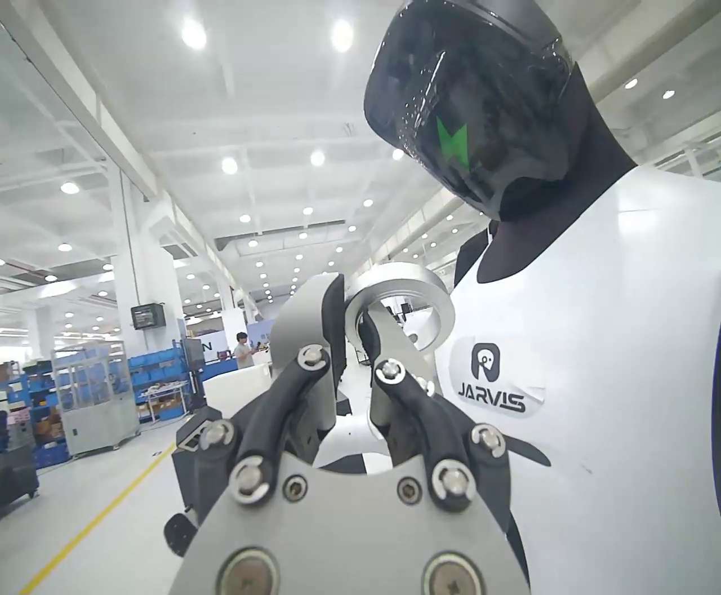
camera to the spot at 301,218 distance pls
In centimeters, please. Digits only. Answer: 769.0
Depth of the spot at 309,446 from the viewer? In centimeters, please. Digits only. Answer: 9.0
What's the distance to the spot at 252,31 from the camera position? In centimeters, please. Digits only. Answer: 346.3
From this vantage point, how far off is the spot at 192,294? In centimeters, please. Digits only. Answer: 778.6
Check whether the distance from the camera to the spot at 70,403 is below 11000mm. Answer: yep
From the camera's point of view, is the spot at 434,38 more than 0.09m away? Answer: yep
